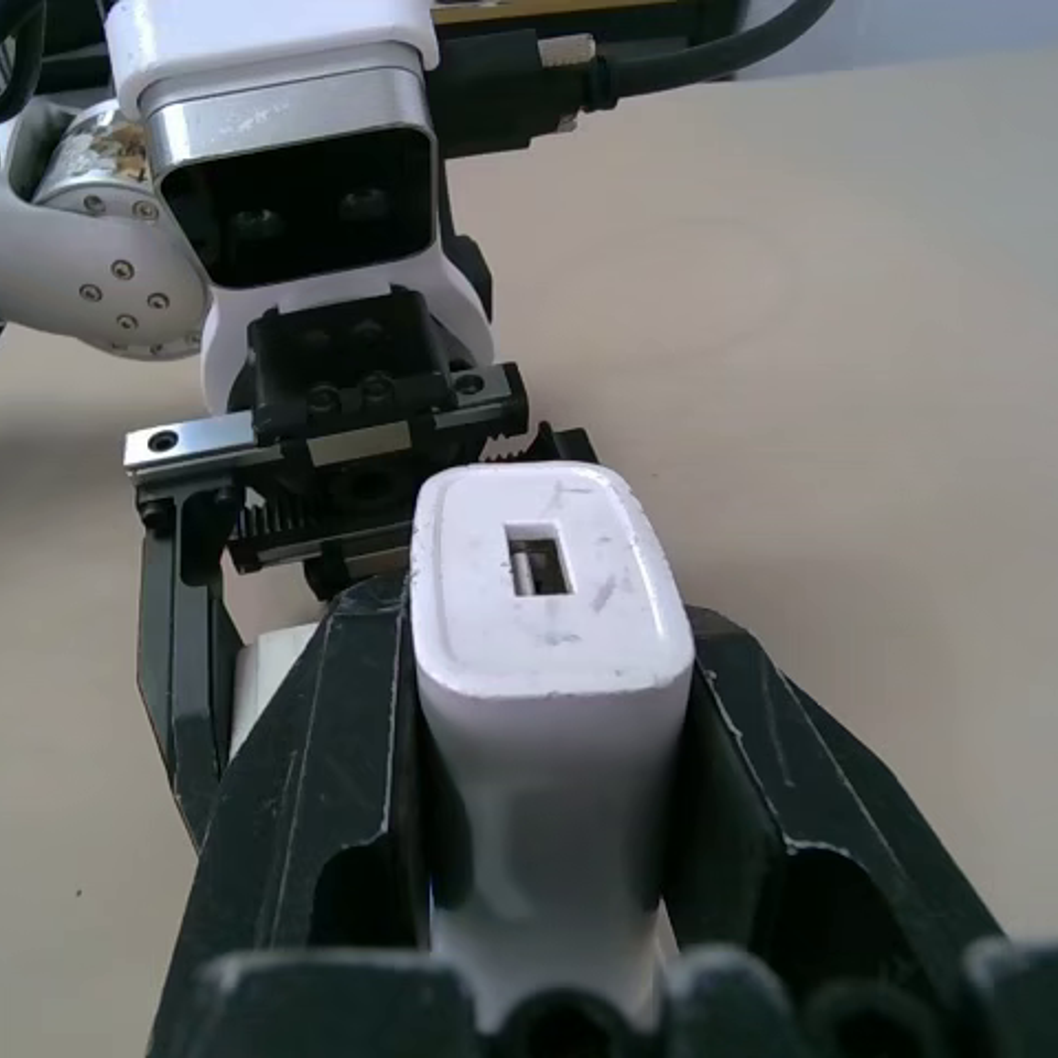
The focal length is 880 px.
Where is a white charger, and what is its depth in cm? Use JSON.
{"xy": [549, 633], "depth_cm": 6.9}
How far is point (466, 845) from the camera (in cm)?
7.3
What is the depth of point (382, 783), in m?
0.060
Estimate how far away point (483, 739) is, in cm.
6.6
